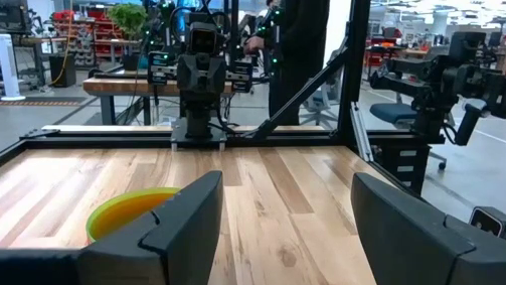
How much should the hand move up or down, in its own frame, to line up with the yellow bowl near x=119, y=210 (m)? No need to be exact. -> 0.13 m down
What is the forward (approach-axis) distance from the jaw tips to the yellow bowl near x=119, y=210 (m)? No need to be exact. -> 0.18 m
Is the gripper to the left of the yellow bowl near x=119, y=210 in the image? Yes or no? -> no
